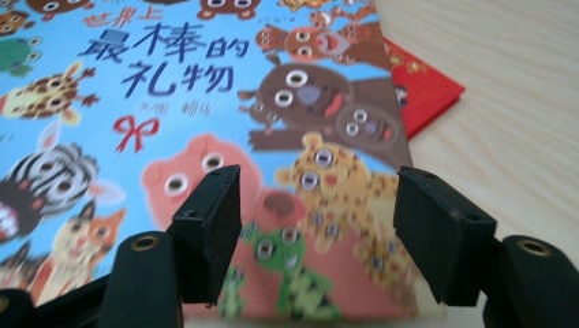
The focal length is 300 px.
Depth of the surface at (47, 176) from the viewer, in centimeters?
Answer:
12.0
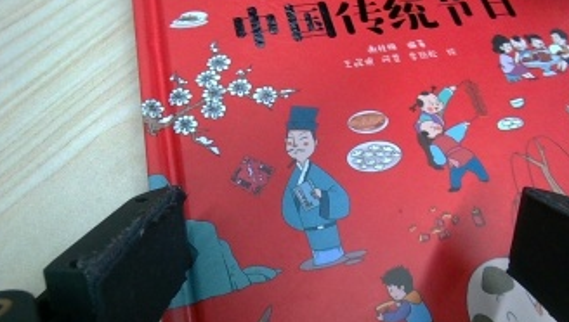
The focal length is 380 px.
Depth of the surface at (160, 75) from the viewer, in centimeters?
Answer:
11.5
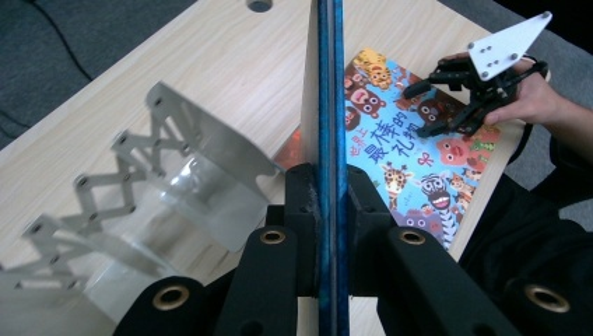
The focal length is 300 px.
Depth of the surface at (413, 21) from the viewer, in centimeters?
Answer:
58.1
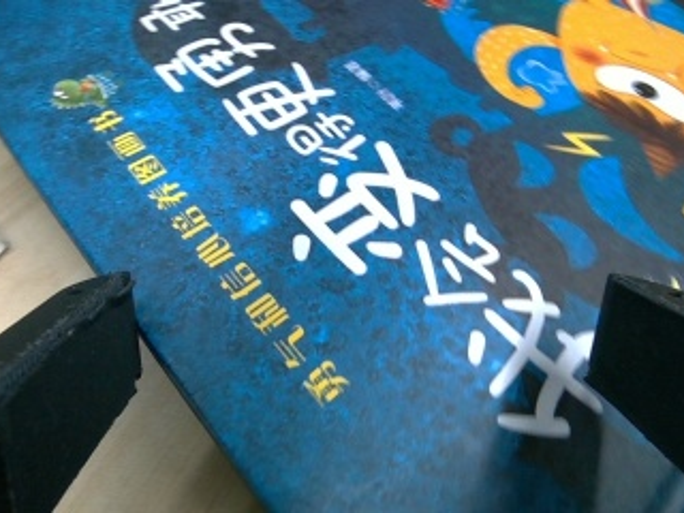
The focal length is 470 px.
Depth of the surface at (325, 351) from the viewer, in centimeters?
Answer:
9.2
